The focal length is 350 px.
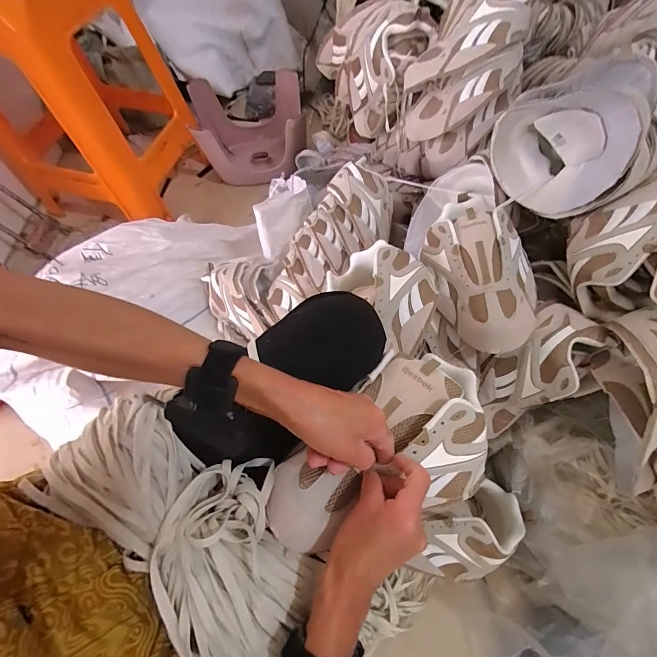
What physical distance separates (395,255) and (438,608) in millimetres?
580

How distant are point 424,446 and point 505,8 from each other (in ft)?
2.24

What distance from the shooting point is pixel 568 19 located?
1.07 meters

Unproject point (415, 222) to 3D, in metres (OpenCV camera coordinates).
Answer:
(0.182, -0.213, 0.719)

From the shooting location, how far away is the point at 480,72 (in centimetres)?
60.9

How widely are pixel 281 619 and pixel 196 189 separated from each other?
103.3 centimetres

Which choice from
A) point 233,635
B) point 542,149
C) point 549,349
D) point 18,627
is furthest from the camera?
point 542,149

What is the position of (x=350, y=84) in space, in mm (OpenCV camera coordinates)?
(52, -493, 749)

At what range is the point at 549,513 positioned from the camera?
506 millimetres

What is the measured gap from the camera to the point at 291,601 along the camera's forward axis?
0.927 ft

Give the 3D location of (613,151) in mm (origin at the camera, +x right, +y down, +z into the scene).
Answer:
(354, -217, 419)

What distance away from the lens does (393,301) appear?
0.48 m

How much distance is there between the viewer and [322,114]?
1227 millimetres

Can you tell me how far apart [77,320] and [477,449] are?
1.143 feet

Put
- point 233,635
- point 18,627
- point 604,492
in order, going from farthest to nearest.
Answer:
point 604,492
point 233,635
point 18,627

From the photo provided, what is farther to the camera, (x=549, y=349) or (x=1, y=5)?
(x=1, y=5)

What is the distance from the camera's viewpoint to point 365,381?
36.7 cm

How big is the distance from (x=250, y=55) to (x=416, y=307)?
1169 millimetres

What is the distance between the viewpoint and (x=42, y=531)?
0.28 m

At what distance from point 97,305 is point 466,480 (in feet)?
1.14

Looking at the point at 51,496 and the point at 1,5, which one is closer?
the point at 51,496

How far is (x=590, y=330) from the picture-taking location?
1.453ft

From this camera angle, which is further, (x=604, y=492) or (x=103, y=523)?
(x=604, y=492)
